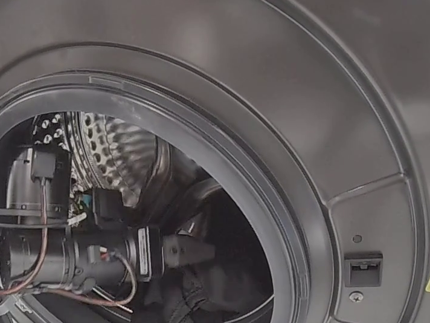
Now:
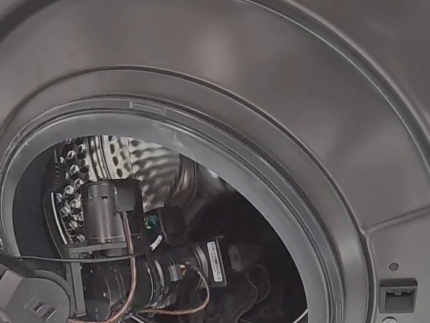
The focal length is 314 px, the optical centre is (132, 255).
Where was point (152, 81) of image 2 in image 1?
[112, 55]
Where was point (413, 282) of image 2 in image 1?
[378, 255]
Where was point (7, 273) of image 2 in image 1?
moved
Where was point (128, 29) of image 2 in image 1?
[88, 5]
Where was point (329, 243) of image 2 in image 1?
[291, 216]
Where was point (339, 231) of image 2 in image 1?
[300, 204]
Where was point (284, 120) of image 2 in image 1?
[241, 91]
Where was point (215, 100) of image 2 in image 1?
[174, 73]
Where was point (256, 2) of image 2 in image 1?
out of view
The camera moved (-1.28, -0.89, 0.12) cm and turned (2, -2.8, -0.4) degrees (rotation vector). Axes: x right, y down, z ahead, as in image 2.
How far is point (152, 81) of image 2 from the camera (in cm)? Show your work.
Match in image 1: (112, 55)
Lens distortion: too large to triangulate
Depth ~ 15.1 cm
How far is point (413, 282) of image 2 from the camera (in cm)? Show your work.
Match in image 1: (378, 255)
Lens distortion: too large to triangulate
Depth ~ 13.5 cm
